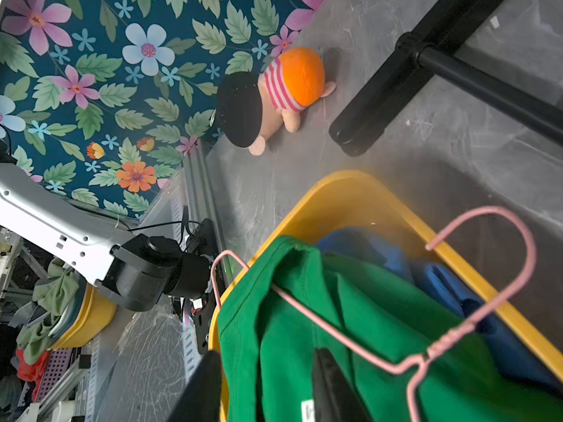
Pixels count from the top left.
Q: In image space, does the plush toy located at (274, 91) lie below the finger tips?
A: No.
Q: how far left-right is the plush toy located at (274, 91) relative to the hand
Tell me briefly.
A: Roughly 0.8 inches to the right for the plush toy located at (274, 91).
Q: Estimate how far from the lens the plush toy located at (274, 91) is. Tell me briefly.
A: The camera is 16.7 inches from the plush toy located at (274, 91).
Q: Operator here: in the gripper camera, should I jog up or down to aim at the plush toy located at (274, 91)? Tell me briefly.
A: Up in the wrist-cam view.
